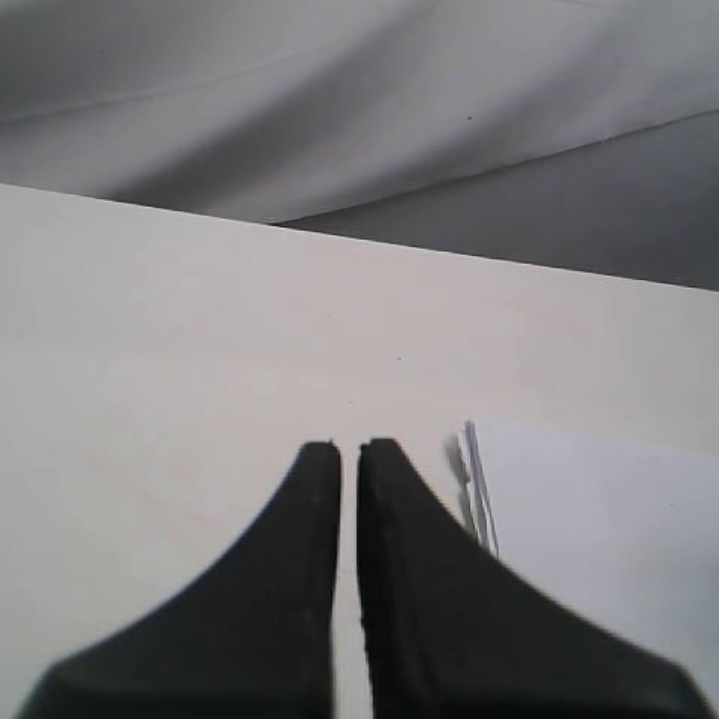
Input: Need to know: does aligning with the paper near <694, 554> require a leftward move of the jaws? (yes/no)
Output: No
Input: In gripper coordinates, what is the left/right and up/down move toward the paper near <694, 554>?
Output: 0.186 metres to the right, 0.184 metres down
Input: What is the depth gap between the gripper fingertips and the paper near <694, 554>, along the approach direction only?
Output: 0.232 metres
